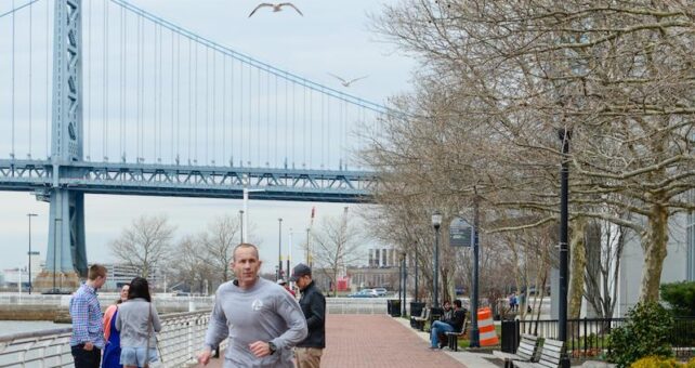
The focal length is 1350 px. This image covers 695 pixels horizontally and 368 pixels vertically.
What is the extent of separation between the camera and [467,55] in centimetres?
1764

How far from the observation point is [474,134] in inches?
930

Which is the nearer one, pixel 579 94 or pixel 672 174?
pixel 579 94

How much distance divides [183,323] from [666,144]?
9406mm

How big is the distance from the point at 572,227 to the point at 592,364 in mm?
13914

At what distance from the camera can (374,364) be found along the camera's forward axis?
25.5 metres

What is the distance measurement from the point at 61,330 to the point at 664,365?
6891mm

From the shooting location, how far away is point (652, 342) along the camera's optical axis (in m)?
17.9

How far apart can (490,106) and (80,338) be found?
22.9ft

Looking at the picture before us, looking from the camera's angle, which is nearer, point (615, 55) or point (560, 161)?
point (615, 55)

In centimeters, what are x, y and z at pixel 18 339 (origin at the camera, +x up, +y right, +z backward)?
(-160, -338, -1387)

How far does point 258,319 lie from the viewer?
29.8 ft

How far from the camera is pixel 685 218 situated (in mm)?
40469

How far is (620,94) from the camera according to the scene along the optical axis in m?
15.5

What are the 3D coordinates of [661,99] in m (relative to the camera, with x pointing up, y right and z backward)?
(1.02, 3.79, -16.22)

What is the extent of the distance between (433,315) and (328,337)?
362cm

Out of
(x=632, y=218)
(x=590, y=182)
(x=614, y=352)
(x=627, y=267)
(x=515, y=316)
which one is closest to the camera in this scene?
(x=614, y=352)

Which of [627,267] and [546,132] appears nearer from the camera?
[546,132]

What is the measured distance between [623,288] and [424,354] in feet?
52.7

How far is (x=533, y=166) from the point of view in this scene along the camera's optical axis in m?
20.8

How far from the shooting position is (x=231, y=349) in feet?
30.3

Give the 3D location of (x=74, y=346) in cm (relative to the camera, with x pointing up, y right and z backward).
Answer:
(-179, -299, -1475)

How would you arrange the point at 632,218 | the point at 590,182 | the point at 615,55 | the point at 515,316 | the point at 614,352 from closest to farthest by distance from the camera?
the point at 615,55 → the point at 614,352 → the point at 590,182 → the point at 632,218 → the point at 515,316
